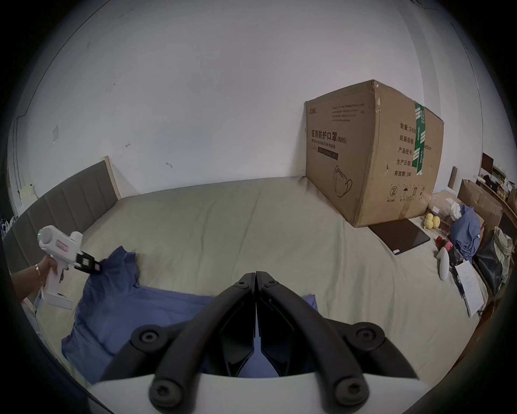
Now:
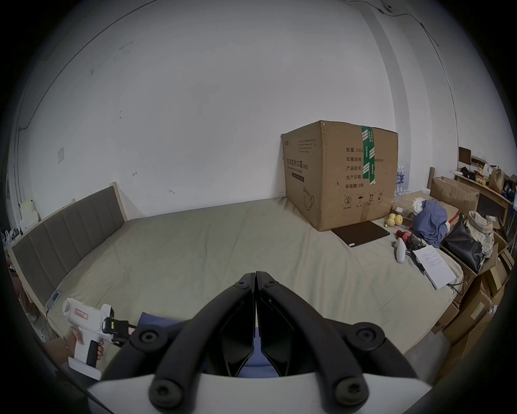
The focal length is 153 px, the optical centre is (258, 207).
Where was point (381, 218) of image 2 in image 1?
[417, 217]
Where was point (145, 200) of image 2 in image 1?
[140, 174]
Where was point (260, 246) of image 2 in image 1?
[279, 245]
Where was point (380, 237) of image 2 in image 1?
[422, 243]
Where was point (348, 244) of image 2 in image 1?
[392, 250]
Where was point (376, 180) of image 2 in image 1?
[423, 171]
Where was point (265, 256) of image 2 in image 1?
[288, 262]
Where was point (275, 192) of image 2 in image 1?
[294, 170]
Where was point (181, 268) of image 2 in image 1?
[167, 272]
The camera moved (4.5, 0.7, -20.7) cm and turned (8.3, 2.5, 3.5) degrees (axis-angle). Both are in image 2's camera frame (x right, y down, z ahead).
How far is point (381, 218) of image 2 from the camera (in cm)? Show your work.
In image 1: (417, 217)
Lens distortion: too large to triangulate
Depth: about 70.8 cm
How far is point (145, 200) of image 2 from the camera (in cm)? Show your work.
In image 1: (140, 174)
Lens distortion: too large to triangulate
Depth: about 110.4 cm
